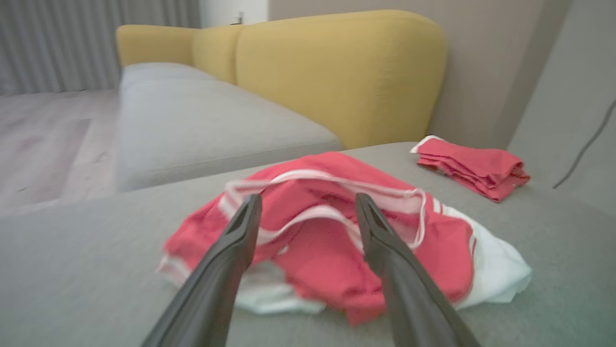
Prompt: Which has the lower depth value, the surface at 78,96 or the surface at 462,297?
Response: The surface at 462,297

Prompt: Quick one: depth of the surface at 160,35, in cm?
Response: 210.0 cm

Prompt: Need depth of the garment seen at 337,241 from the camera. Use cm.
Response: 16.8 cm

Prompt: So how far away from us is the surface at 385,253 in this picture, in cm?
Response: 7.8 cm

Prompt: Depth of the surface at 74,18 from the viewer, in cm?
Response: 226.7 cm

